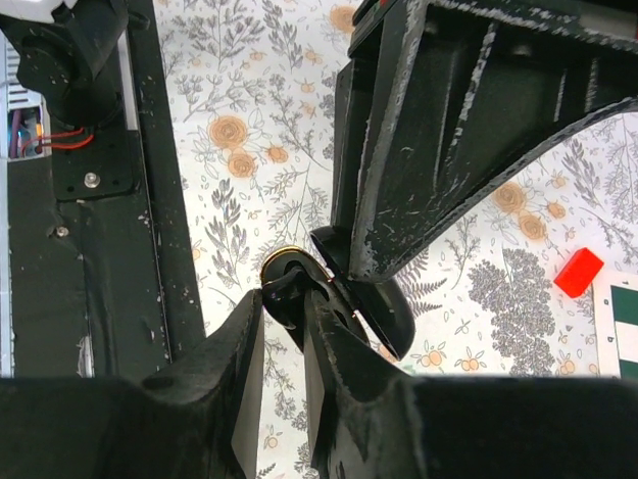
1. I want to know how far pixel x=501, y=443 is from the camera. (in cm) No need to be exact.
3 centimeters
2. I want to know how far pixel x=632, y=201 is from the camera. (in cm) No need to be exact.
52 centimeters
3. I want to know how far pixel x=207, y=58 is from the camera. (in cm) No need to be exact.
48 centimeters
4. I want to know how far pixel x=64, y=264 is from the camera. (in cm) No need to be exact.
37 centimeters
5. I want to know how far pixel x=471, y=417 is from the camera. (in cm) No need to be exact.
3 centimeters
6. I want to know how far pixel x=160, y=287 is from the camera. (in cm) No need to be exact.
38 centimeters
